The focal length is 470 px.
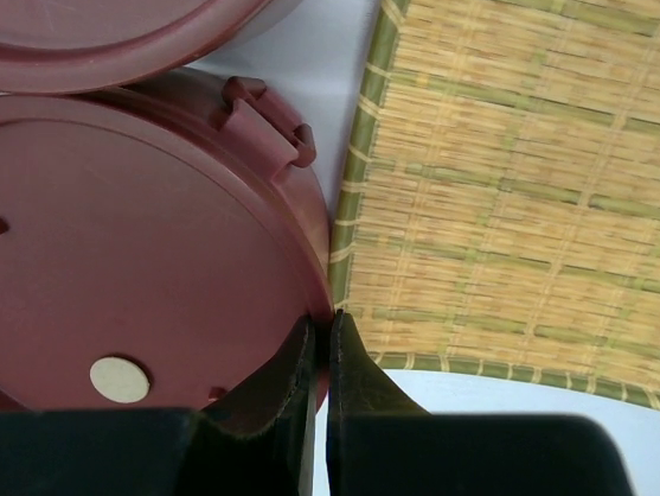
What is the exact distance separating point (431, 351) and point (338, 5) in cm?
15.7

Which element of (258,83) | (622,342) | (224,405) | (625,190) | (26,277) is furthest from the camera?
(622,342)

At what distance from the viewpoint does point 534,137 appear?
7.47 inches

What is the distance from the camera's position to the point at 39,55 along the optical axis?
3.89 inches

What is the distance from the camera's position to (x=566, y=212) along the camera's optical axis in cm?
20.3

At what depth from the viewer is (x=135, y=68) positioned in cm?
9.6

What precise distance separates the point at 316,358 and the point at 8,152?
0.10 m

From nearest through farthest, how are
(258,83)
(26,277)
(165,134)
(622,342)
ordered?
1. (165,134)
2. (26,277)
3. (258,83)
4. (622,342)

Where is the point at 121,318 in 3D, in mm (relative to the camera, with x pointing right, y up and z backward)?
(-70, -24, -158)

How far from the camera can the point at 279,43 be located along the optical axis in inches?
7.07

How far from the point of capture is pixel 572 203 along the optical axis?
7.92 inches

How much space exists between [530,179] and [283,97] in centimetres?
10.8

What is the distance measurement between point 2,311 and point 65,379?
0.03m

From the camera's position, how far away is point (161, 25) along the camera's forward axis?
9.7cm

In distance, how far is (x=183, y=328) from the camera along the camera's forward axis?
15.7cm

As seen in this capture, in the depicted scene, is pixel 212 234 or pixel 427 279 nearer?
pixel 212 234

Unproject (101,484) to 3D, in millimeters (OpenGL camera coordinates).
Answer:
(-15, -16, -31)

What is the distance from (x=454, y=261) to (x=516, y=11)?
102 mm

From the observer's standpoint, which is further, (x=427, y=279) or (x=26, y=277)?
(x=427, y=279)

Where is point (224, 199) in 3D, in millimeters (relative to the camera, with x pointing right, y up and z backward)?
(-29, 13, -132)

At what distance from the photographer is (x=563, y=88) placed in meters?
0.18

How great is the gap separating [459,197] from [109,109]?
0.14 metres

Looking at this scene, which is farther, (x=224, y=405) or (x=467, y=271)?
(x=467, y=271)
